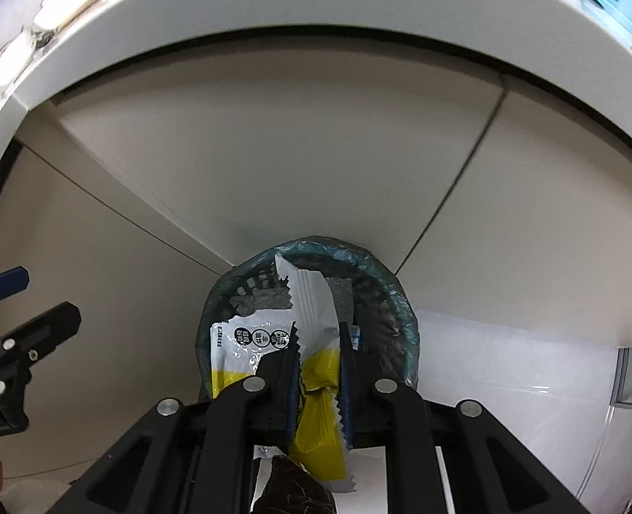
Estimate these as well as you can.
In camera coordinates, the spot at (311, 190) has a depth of 25.8 centimetres.
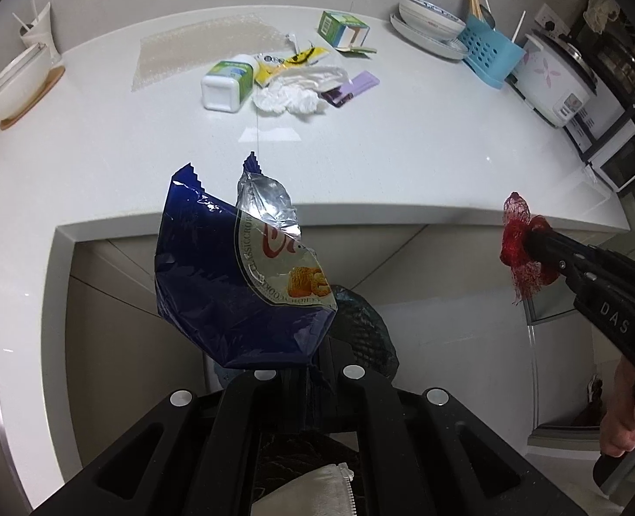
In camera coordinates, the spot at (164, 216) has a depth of 7.3 centimetres.
